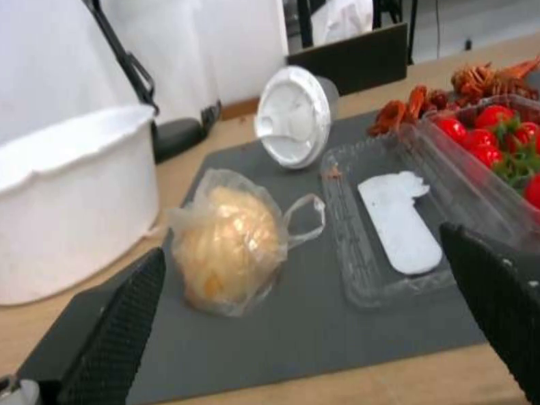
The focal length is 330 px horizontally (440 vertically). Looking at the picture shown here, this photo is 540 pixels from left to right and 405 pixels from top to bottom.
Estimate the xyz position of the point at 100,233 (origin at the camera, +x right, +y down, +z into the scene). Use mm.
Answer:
(-165, 23, 323)

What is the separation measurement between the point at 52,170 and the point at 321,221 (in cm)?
22.8

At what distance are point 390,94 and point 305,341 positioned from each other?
492mm

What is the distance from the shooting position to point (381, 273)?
0.229 metres

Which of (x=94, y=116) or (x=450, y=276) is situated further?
(x=94, y=116)

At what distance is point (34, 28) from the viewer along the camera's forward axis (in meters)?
0.746

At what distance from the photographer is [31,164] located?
438 mm

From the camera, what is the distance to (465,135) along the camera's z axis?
32.5 centimetres

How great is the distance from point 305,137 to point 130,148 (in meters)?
0.187

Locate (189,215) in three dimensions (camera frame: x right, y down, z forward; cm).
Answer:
(-5.9, 0.7, 24.7)

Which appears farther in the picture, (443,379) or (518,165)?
(518,165)

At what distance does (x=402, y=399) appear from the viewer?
16.1cm

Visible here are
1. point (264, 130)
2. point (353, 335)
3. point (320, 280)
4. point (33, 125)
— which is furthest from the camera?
point (33, 125)

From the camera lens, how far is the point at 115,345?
86mm

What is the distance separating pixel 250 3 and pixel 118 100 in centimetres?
35.6

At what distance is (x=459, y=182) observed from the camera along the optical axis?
0.262 meters

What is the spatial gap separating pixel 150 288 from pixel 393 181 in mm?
265

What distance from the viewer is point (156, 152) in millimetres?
596

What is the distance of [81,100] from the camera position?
0.794 metres

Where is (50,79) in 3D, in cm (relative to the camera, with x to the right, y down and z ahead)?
(-51.0, -21.5, 77.8)

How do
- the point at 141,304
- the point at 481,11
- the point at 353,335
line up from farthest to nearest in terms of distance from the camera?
the point at 481,11 → the point at 353,335 → the point at 141,304

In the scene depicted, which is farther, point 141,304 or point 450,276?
point 450,276

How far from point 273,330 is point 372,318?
0.063m
